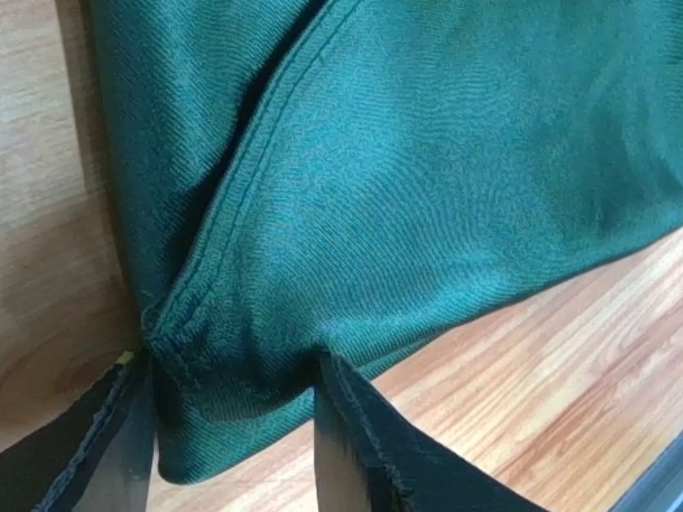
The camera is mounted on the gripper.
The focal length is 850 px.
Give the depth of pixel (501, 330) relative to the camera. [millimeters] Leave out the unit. 248
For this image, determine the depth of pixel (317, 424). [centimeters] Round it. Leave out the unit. 14
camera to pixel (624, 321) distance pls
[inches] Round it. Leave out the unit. 12
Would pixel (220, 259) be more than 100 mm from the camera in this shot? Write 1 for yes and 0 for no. 1
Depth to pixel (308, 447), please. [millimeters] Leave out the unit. 193
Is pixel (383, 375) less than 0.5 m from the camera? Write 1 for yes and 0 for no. 1
